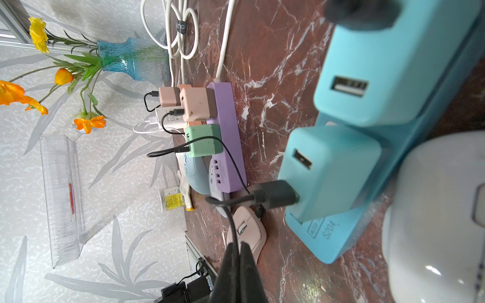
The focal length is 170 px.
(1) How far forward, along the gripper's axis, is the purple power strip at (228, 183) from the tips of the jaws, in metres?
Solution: It's 0.144 m.
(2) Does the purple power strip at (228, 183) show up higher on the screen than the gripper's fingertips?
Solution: Yes.
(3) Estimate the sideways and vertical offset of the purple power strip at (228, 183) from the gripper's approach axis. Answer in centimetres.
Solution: It's 1.4 cm to the left and 6.3 cm down.
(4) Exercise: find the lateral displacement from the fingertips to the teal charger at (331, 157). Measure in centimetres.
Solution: Looks like 4.0 cm to the right.
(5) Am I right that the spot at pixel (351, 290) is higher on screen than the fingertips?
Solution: No.
